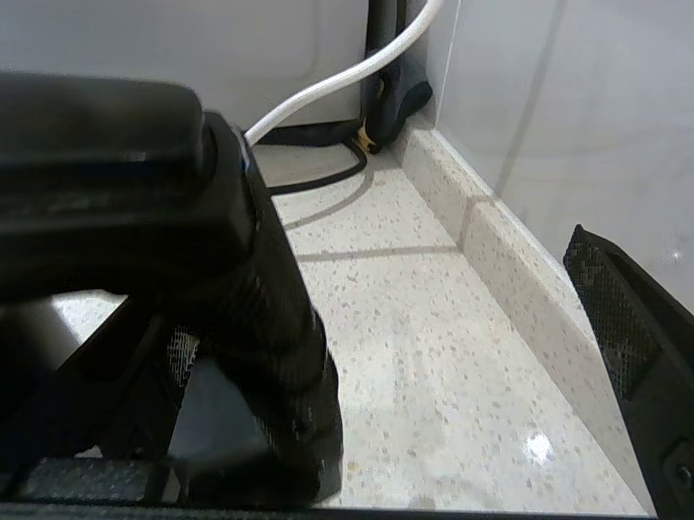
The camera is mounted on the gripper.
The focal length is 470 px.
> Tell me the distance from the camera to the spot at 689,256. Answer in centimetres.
That's 18.2 centimeters.
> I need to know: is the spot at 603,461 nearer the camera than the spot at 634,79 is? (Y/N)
N
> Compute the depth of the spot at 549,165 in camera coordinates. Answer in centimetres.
Looks like 25.0 centimeters.
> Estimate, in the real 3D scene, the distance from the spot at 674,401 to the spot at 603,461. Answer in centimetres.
roughly 18.0 centimeters
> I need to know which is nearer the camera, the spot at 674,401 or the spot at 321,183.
Going with the spot at 674,401.
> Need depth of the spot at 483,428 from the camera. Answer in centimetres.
The camera is 23.5 centimeters from the spot at 483,428.
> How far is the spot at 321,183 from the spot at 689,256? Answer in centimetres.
Close to 25.1 centimeters.
